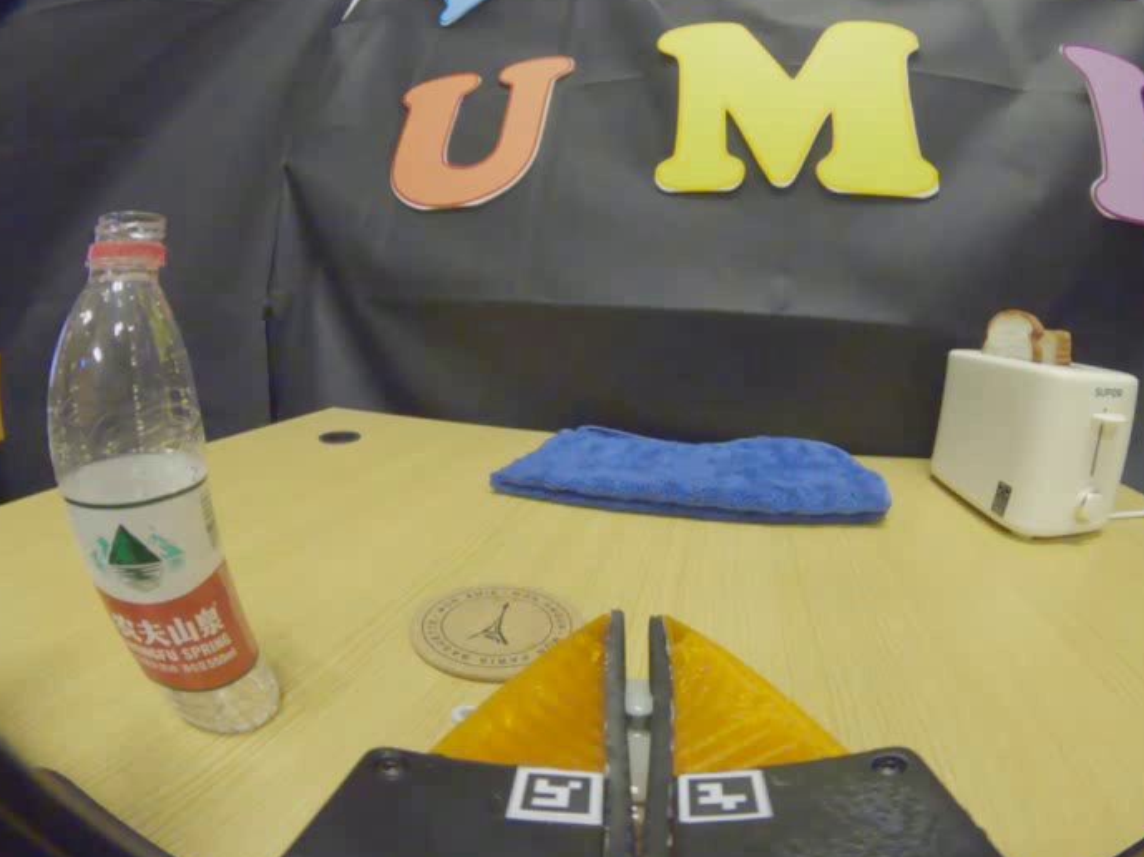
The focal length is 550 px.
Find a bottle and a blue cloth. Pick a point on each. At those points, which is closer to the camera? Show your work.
Bottle: pixel (168, 517), depth ≈ 13.4 cm
Blue cloth: pixel (774, 480), depth ≈ 49.1 cm
Depths: 13.4 < 49.1
Closer: bottle
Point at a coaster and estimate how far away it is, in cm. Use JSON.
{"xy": [485, 630], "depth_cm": 26.5}
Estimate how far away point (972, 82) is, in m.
0.481
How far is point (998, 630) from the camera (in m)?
0.256
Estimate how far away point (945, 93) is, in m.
0.504
